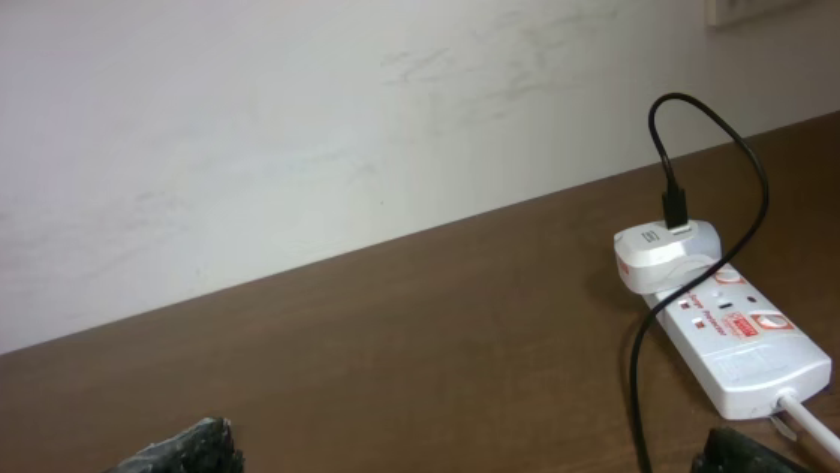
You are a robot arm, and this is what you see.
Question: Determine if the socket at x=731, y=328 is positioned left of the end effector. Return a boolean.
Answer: False

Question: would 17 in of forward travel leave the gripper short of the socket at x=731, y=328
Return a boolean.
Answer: False

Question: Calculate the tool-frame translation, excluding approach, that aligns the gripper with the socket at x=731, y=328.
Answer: Right: 6.3 in, down: 3.5 in

